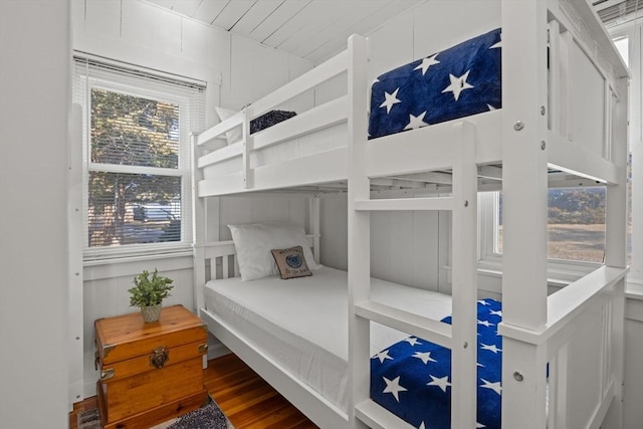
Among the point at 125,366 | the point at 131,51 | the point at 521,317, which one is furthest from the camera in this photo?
the point at 131,51

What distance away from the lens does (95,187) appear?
2.16 meters

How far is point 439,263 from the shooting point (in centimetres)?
224

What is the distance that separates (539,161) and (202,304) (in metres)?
2.35

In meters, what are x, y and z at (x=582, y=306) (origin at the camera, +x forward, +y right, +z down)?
(0.97, 0.77, 0.27)

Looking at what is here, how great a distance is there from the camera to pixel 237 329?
200 cm

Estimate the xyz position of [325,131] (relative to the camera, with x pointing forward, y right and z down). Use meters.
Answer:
(1.39, 0.01, -0.35)

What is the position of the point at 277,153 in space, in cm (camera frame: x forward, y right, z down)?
(167, -22, -31)

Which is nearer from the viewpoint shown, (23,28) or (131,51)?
(23,28)

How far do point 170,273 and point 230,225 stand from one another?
568 millimetres

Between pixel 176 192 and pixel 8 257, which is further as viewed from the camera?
pixel 176 192

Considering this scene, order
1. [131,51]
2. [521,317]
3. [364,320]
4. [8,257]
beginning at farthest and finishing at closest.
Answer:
[131,51] → [364,320] → [521,317] → [8,257]

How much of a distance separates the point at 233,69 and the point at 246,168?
136cm

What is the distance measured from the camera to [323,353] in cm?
131

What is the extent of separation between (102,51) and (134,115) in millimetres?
409

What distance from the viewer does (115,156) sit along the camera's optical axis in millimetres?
2236

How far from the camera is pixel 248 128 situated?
71.4 inches

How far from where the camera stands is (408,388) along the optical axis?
40.5 inches

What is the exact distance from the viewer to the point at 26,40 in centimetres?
26

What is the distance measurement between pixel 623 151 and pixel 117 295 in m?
2.95

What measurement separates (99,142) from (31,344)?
7.76ft

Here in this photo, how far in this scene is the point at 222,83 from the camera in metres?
2.66
